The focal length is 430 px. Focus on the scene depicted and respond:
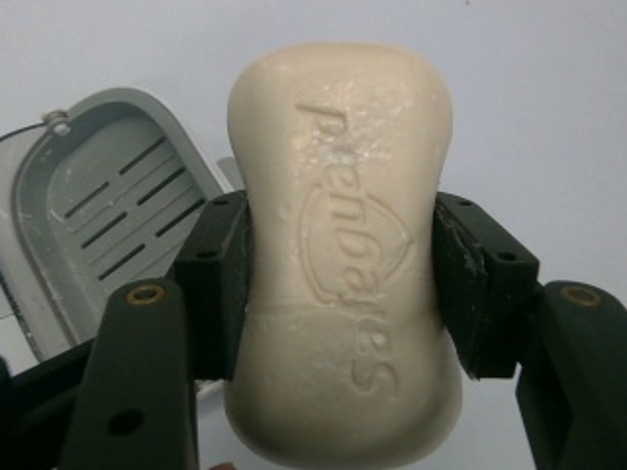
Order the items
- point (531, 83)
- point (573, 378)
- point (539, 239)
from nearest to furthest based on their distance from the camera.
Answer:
1. point (573, 378)
2. point (539, 239)
3. point (531, 83)

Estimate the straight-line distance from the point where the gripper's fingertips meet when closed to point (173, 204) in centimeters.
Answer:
8.9

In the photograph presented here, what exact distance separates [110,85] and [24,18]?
0.218 ft

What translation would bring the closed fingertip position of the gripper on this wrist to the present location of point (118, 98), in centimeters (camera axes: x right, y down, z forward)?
(-8.2, -5.0, 6.1)

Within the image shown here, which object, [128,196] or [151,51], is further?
[151,51]

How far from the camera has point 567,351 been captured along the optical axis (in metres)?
0.060

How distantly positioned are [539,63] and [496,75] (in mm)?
26

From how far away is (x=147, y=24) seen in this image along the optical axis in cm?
23.7

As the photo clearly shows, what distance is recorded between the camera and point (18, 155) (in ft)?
0.544

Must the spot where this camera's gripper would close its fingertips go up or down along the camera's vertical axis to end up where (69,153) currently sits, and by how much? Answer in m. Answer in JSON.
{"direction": "up", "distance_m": 0.030}

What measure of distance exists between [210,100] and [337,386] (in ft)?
0.622

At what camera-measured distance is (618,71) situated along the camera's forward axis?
23.6cm

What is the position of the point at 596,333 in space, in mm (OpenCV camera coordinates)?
(41, 14, 62)

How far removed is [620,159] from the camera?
0.224m

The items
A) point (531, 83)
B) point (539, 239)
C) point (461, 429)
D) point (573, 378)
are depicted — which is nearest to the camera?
point (573, 378)

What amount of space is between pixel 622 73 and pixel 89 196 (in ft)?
0.927

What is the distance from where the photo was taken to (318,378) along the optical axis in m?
0.076

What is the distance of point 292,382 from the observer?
0.252 ft

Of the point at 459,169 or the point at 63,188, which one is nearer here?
the point at 63,188

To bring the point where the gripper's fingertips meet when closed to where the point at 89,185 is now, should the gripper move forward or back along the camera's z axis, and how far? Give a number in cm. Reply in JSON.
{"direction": "forward", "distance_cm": 7.2}

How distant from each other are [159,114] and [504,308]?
0.146 metres

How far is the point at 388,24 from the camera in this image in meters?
0.243

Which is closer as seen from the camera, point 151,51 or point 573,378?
point 573,378

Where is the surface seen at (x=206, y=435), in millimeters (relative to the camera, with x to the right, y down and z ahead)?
(-47, 89, 188)

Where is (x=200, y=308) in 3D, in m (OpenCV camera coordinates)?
(-0.020, 0.013, 0.074)

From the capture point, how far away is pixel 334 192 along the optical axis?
0.080 meters

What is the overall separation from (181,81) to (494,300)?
20.9 centimetres
